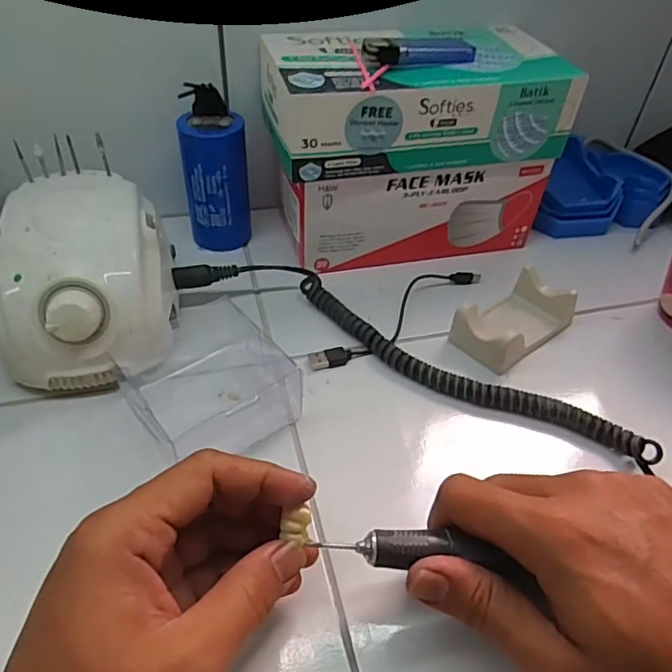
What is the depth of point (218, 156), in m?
0.413
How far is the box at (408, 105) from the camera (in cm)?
41.1
